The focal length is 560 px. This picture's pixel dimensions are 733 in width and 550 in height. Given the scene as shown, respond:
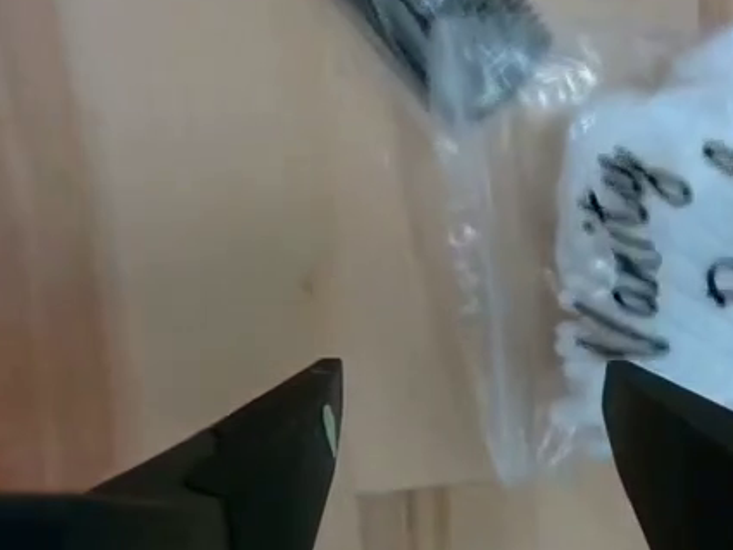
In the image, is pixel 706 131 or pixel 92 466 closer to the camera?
pixel 706 131

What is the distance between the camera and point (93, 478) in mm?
131

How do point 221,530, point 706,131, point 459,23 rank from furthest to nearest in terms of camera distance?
1. point 459,23
2. point 706,131
3. point 221,530

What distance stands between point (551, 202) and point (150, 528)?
0.345 feet

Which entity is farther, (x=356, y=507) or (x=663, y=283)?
(x=356, y=507)

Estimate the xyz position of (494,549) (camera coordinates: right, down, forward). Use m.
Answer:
(0.031, 0.067, 0.132)

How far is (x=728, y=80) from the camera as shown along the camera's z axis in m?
0.099

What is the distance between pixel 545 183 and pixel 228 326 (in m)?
0.078

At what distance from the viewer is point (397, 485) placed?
13.1 centimetres

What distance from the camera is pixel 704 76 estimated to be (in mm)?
101

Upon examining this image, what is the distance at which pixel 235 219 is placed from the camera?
4.93 inches

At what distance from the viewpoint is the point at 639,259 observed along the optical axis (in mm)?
104

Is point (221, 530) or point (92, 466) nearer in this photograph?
point (221, 530)

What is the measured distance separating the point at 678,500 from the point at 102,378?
116 millimetres

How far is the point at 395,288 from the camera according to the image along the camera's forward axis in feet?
0.415

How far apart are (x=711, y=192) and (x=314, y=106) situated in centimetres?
8.2

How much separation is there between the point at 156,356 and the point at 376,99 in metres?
0.074

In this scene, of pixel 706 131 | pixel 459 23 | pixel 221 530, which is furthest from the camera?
pixel 459 23

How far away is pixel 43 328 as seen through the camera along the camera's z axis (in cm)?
12.7

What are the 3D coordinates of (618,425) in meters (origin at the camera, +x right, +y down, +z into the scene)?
(0.044, 0.026, 0.093)

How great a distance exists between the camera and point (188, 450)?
6.9cm

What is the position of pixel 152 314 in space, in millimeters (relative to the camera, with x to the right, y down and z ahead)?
(-46, 9, 127)

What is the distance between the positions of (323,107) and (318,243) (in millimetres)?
29
